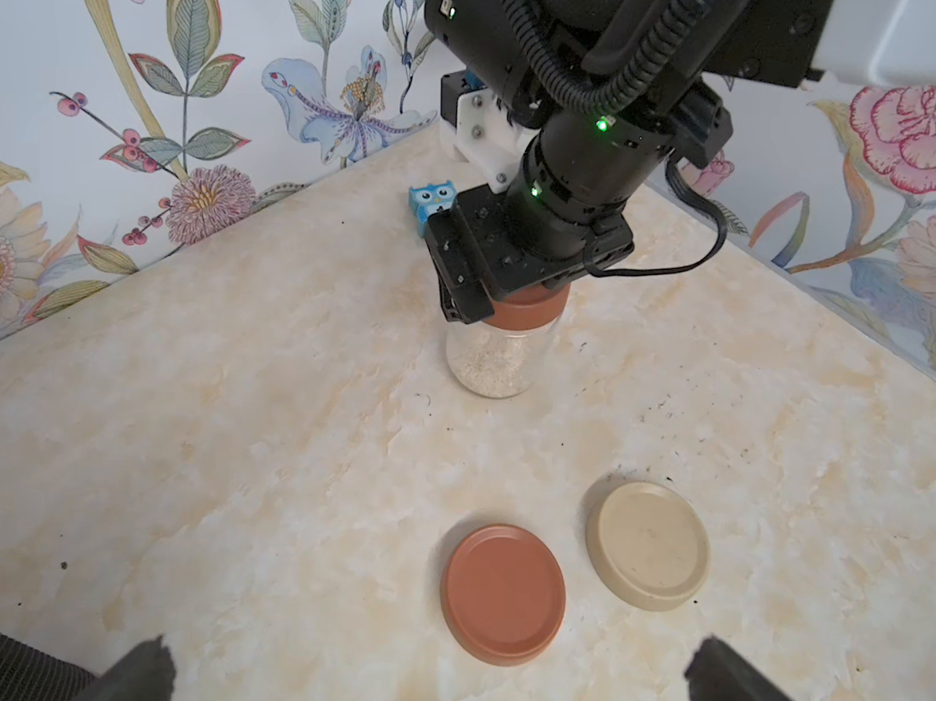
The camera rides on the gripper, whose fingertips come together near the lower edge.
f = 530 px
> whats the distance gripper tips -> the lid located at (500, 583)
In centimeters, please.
27.2 centimeters
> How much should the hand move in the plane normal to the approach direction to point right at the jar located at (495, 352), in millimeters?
right 46 millimeters, down 75 millimeters
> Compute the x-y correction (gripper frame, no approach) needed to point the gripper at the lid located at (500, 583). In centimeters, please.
right 4.5 centimeters, down 18.7 centimeters
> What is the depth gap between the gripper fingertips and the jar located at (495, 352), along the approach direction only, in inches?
11.5 inches
